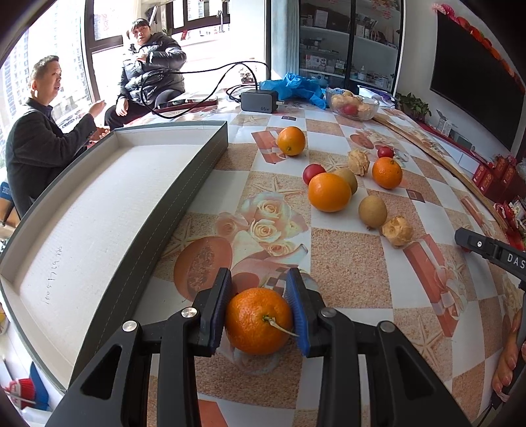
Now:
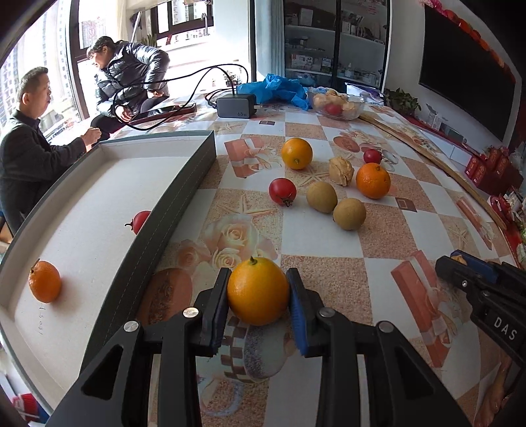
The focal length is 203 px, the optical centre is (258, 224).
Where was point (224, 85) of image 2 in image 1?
[240, 82]
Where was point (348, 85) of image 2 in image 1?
[361, 88]
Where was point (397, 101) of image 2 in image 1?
[408, 105]
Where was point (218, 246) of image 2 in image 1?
[255, 218]
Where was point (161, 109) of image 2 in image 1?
[186, 100]
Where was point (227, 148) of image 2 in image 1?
[254, 138]
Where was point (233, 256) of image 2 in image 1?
[270, 226]
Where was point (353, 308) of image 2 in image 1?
[374, 276]
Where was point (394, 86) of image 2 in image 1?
[406, 90]
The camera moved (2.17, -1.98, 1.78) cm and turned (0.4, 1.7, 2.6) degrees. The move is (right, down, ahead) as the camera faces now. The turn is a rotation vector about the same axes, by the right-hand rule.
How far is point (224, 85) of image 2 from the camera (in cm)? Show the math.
Match in image 1: (240, 82)
Lens distortion: too large to triangulate
Estimated depth ≈ 103.6 cm
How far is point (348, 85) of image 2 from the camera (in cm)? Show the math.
Match in image 1: (361, 88)
Lens distortion: too large to triangulate
Estimated depth ≈ 123.3 cm
